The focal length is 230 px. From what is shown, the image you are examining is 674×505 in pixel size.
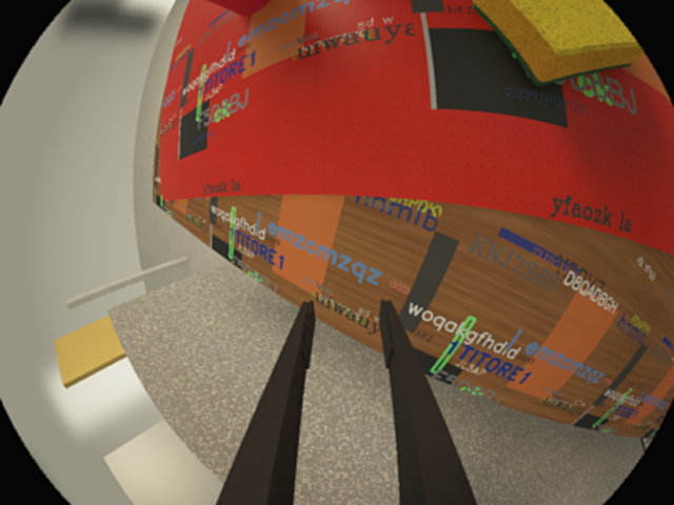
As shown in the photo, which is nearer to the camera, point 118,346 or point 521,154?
point 521,154

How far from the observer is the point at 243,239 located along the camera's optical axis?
202 millimetres

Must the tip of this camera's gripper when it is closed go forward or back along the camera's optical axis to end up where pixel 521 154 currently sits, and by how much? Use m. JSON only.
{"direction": "back", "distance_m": 0.032}

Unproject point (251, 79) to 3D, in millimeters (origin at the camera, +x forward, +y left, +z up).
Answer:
(151, 76, 153)

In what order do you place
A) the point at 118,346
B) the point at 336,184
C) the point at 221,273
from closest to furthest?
the point at 336,184
the point at 221,273
the point at 118,346

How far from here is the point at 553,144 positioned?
7.3cm

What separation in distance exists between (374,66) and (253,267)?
0.192m

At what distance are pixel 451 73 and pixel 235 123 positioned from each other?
0.586 feet

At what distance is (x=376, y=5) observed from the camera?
0.290 feet

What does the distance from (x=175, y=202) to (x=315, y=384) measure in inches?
13.83

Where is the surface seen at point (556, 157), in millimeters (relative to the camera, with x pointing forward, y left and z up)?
(74, -117, 51)

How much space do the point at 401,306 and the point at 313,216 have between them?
8.6 centimetres

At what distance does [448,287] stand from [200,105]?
30.2cm

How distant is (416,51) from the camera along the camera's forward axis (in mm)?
92

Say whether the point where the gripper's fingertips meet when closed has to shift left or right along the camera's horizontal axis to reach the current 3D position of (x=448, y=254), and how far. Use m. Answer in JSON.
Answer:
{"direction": "right", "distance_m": 0.059}

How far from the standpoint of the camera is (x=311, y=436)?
240 millimetres

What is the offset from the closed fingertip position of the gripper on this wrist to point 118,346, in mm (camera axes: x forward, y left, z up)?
(590, 1118, -449)

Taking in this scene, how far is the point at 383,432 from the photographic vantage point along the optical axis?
10.29 inches

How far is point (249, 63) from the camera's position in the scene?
0.148m

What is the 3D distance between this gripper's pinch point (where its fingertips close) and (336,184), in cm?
7.8

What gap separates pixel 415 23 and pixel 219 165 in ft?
0.677

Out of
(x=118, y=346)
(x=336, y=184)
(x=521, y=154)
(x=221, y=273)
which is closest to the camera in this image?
(x=521, y=154)

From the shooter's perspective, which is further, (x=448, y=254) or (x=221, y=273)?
(x=221, y=273)

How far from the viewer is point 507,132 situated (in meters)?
0.085

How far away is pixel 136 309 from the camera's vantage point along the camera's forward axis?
324 mm

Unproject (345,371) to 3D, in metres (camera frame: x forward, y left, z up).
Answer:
(0.363, -0.016, -0.210)
